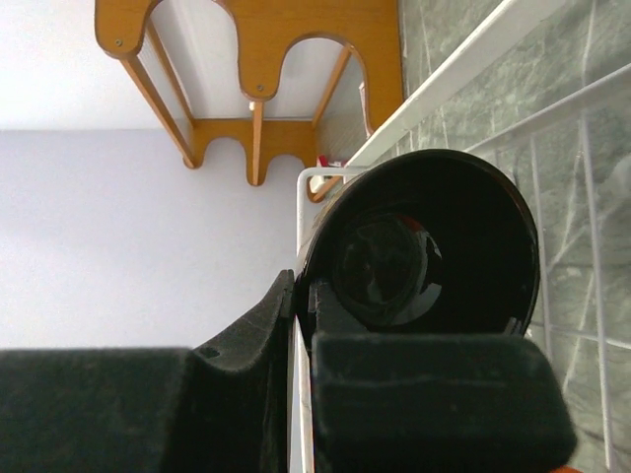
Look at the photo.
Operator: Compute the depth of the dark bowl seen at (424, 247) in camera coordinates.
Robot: 0.194 m
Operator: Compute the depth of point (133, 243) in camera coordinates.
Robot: 0.849 m
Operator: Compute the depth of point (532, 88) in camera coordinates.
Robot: 0.228 m
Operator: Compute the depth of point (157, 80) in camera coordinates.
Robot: 0.544 m
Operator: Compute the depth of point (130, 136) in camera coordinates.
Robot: 0.858 m
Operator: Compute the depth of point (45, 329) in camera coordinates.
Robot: 0.808 m
